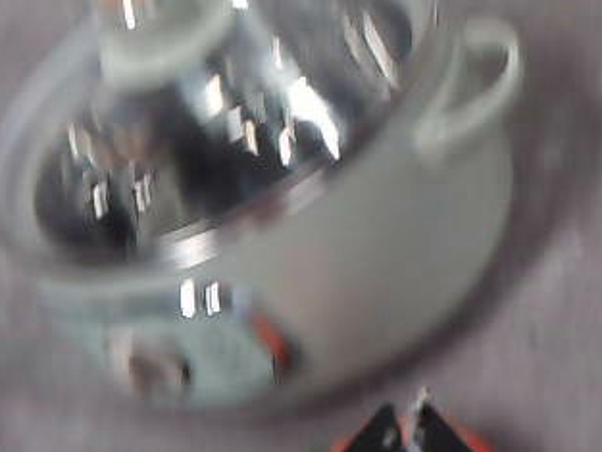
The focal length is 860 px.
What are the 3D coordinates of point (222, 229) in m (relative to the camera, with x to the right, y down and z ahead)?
(-0.030, 0.002, 0.338)

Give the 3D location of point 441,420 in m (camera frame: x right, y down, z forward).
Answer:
(0.021, 0.029, 0.126)

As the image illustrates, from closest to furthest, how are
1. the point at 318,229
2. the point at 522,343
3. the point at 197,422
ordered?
the point at 318,229, the point at 522,343, the point at 197,422

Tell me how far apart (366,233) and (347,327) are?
0.047 m

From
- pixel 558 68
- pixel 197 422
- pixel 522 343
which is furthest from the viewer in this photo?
pixel 558 68

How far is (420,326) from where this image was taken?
1.305 ft

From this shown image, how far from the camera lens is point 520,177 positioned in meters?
0.482

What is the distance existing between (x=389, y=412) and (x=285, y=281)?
22.8 centimetres

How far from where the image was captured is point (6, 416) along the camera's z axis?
1.773ft

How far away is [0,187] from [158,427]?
14.8 cm

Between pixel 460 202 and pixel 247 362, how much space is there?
0.118 metres

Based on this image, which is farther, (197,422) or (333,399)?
(197,422)

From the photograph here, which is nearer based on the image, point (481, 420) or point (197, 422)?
point (481, 420)

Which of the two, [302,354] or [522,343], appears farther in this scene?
[522,343]

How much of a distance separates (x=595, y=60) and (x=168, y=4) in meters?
0.270

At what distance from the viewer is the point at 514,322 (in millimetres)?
418

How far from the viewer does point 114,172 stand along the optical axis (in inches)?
20.15

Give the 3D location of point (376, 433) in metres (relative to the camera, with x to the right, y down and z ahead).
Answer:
(0.010, 0.028, 0.116)

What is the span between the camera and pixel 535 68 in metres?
0.539

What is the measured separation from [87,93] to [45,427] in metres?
0.193

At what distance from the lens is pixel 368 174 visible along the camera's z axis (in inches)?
13.68

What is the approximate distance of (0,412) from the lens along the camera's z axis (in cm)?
54.5

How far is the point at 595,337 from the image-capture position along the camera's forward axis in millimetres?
391
